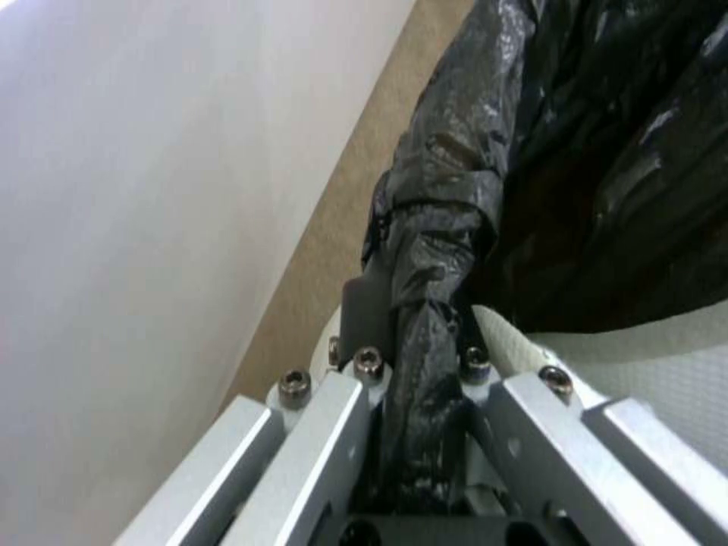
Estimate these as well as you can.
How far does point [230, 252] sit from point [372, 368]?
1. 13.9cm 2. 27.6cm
2.
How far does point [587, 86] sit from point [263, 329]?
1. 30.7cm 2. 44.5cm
2.
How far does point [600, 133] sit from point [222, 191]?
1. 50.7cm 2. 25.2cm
2.
